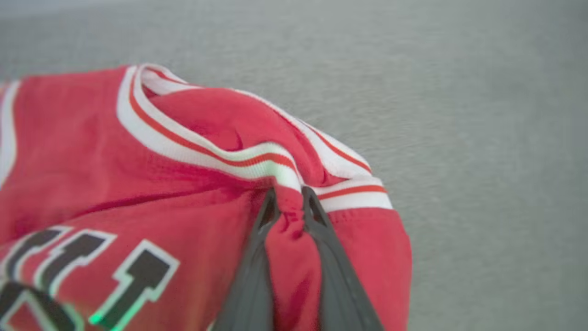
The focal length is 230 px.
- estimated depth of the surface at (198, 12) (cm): 18
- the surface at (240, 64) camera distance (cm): 17
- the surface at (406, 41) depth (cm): 20
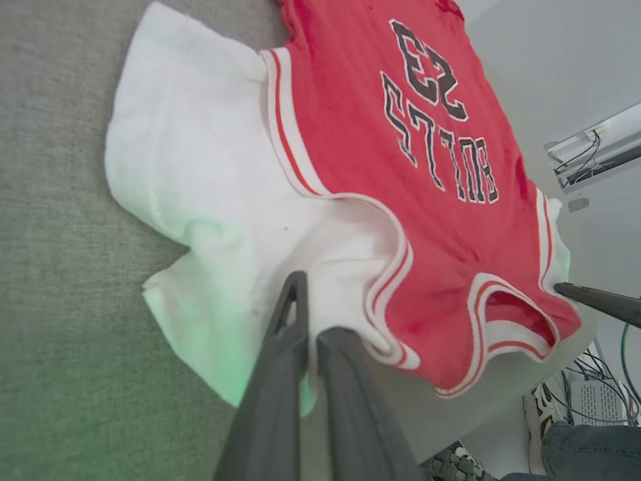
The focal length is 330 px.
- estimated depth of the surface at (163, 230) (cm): 11
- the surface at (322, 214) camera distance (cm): 14
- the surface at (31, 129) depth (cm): 10
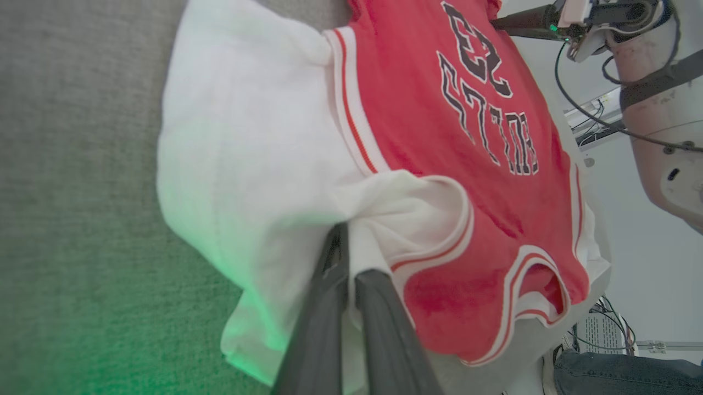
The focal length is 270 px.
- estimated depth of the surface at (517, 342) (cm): 19
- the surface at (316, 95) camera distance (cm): 12
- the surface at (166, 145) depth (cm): 8
